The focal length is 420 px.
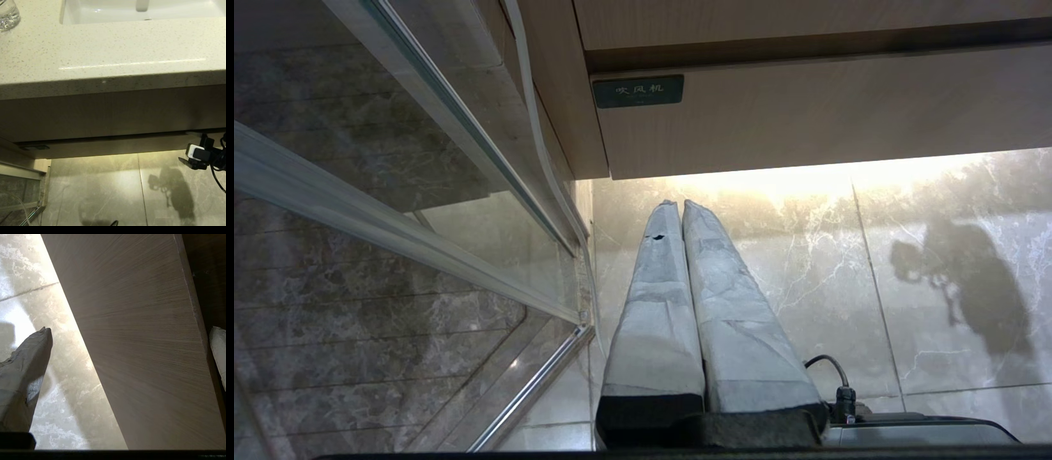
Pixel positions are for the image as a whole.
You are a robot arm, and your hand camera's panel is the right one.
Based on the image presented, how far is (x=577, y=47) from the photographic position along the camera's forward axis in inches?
15.51

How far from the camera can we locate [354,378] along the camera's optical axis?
2.672 feet

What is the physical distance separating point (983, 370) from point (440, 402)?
106.8cm

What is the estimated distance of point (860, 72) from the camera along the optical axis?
1.531ft

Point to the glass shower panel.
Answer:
(425, 243)

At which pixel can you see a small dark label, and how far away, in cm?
[638, 91], 47.1 cm

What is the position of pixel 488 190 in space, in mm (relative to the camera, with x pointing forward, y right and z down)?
(375, -140, -44)

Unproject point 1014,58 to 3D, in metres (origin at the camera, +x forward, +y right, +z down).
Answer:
(0.460, 0.416, -0.203)

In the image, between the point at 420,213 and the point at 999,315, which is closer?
the point at 420,213

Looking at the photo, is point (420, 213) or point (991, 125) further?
point (991, 125)

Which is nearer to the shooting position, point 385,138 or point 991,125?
point 385,138

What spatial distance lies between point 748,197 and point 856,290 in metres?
0.296

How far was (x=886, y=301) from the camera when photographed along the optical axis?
2.793 feet

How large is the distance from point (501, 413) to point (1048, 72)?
3.230ft

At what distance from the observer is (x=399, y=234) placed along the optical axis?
228mm

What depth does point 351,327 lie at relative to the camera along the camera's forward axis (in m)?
0.842

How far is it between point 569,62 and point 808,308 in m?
0.686

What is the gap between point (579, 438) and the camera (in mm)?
800

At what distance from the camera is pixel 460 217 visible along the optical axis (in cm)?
31.3
